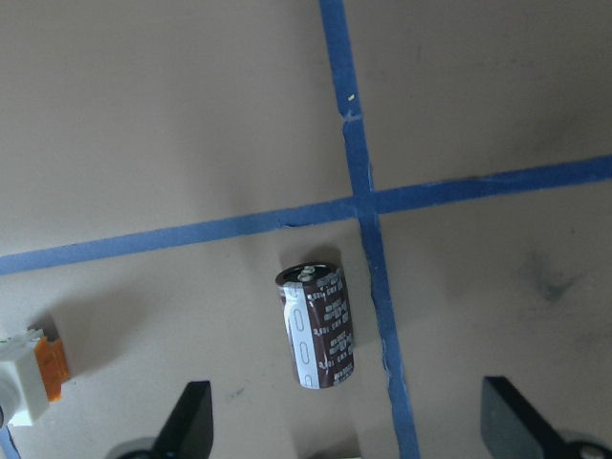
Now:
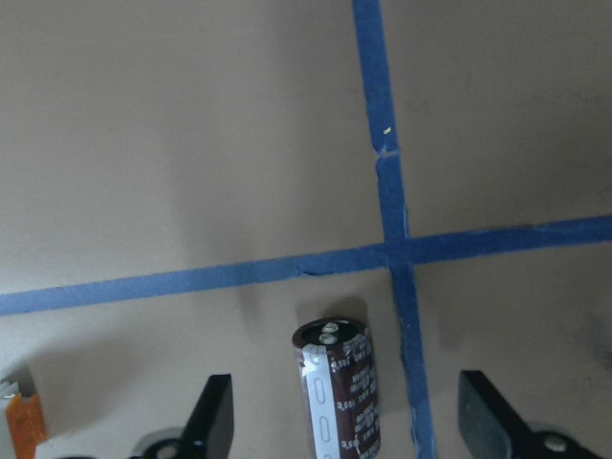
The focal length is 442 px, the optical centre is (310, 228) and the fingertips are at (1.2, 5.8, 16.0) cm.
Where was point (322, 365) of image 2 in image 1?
[300, 298]
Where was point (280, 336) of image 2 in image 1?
[267, 279]
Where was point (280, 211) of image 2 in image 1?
[262, 171]
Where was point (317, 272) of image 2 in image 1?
[297, 223]
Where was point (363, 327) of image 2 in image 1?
[336, 268]
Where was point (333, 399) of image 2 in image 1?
[310, 327]
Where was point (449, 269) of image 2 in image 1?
[409, 217]
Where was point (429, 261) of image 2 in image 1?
[392, 211]
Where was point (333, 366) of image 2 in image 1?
[309, 298]
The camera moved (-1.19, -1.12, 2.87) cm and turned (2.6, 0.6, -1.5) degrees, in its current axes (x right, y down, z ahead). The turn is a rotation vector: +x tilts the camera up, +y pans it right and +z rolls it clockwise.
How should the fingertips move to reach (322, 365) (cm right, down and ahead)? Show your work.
Match in image 1: (300, 298)
Lens distortion: small
Without the rotation = (300, 298) rotated by (-2.6, -0.6, 1.5) degrees = (293, 318)
Shift in y = 318 - 365 = -47 px
Pixels from centre = 318 - 228 = 90 px
Depth = (focal length × move down - pixels from centre × move ahead) / shift = (442 × (-1.12) - 90 × 2.87) / (-47) = (-495.04 - 258.3) / (-47) = -753.34 / (-47) = 16.0 cm
Right of the camera = (x - centre x) × depth / focal length = (322 - 310) × 16.0 / 442 = 0.4 cm
Down from the camera = (y - centre y) × depth / focal length = (365 - 228) × 16.0 / 442 = 5.0 cm
From the fingertips = (right, down, depth) - fingertips = (0.4, 5.0, 16.0) - (1.2, 5.8, 16.0) = (-0.8, -0.8, 0.0) cm
Would closing now pinch that exact spot? yes
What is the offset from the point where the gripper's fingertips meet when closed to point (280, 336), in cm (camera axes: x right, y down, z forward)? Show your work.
Match in image 1: (267, 279)
Lens distortion: small
Without the rotation = (267, 279) rotated by (-2.6, -0.6, 1.5) degrees = (260, 298)
Shift in y = 298 - 336 = -38 px
Pixels from centre = 298 - 228 = 70 px
Depth = (focal length × move down - pixels from centre × move ahead) / shift = (442 × (-1.12) - 70 × 2.87) / (-38) = (-495.04 - 200.9) / (-38) = -695.94 / (-38) = 18.3 cm
Right of the camera = (x - centre x) × depth / focal length = (280 - 310) × 18.3 / 442 = -1.2 cm
Down from the camera = (y - centre y) × depth / focal length = (336 - 228) × 18.3 / 442 = 4.5 cm
From the fingertips = (right, down, depth) - fingertips = (-1.2, 4.5, 18.3) - (1.2, 5.8, 16.0) = (-2.4, -1.3, 2.3) cm
Would closing now pinch that exact spot? no
